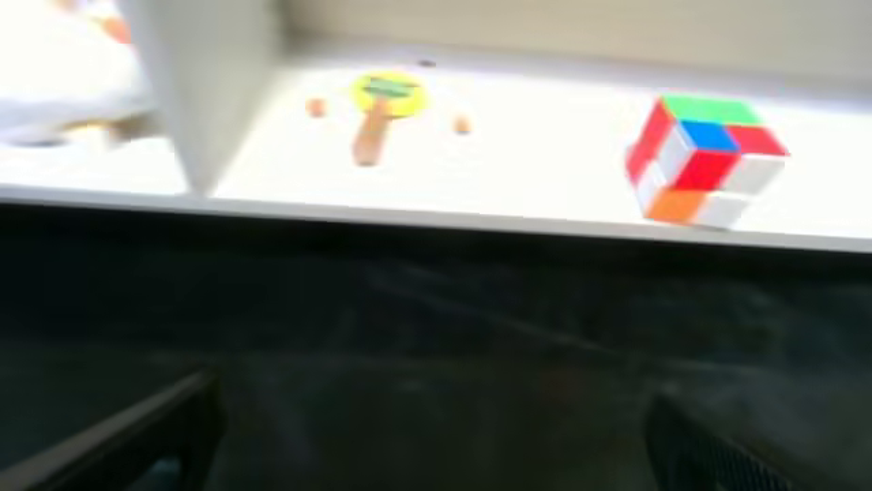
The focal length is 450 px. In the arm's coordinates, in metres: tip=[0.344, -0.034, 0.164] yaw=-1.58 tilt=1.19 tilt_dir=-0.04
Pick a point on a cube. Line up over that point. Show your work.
Cube: pixel (702, 156)
Spot straight below the gripper: below the image
Offset right in the image ≈ 0.130 m
Offset up in the image ≈ 0.133 m
Image right, in the arm's axes = (cos(yaw), sin(yaw)) = (cos(-1.58), sin(-1.58)) = (-0.009, -1.000)
Image up, in the arm's axes = (-sin(yaw), cos(yaw)) = (1.000, -0.009)
Move = offset right × image right + offset up × image up = 0.130 × (-0.009, -1.000) + 0.133 × (1.000, -0.009) = (0.132, -0.131) m
Target = tip + move = (0.344, -0.034) + (0.132, -0.131) = (0.476, -0.165) m
Length of the move = √(0.132² + (-0.131)²) = 0.186 m
Already lined up (within 0.02 m)? 0.186 ≥ 0.02, so no
